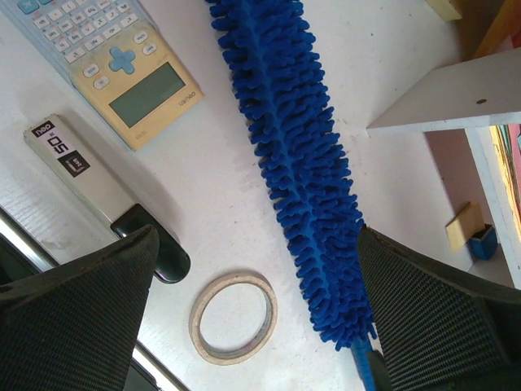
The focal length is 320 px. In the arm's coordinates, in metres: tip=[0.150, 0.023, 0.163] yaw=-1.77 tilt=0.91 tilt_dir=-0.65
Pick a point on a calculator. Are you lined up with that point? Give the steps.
Calculator: at (106, 45)
Where the gripper would land if it went straight down: (172, 202)
Gap right in the picture ≈ -0.050 m
Gap up in the picture ≈ 0.122 m
Picture right, in the arm's axes = (cos(yaw), sin(yaw)) = (cos(-1.77), sin(-1.77)) = (-0.198, -0.980)
Picture up, in the arm's axes = (-sin(yaw), cos(yaw)) = (0.980, -0.198)
Move = gap right * picture right + gap up * picture up = -0.050 * (-0.198, -0.980) + 0.122 * (0.980, -0.198) = (0.129, 0.025) m
Target = tip + move = (0.150, 0.023) + (0.129, 0.025) = (0.279, 0.048) m
Distance to move = sqrt(0.129^2 + 0.025^2) = 0.131 m
Lined up (within 0.02 m)? 0.131 >= 0.02, so no
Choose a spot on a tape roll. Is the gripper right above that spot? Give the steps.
Tape roll: at (220, 358)
Where the gripper would land if it went straight down: (172, 202)
Gap right in the picture ≈ 0.041 m
Gap up in the picture ≈ -0.156 m
Picture right, in the arm's axes = (cos(yaw), sin(yaw)) = (cos(-1.77), sin(-1.77)) = (-0.198, -0.980)
Picture up, in the arm's axes = (-sin(yaw), cos(yaw)) = (0.980, -0.198)
Move = gap right * picture right + gap up * picture up = 0.041 * (-0.198, -0.980) + (-0.156) * (0.980, -0.198) = (-0.161, -0.009) m
Target = tip + move = (0.150, 0.023) + (-0.161, -0.009) = (-0.011, 0.014) m
Distance to move = sqrt((-0.161)^2 + (-0.009)^2) = 0.161 m
Lined up (within 0.02 m)? 0.161 >= 0.02, so no
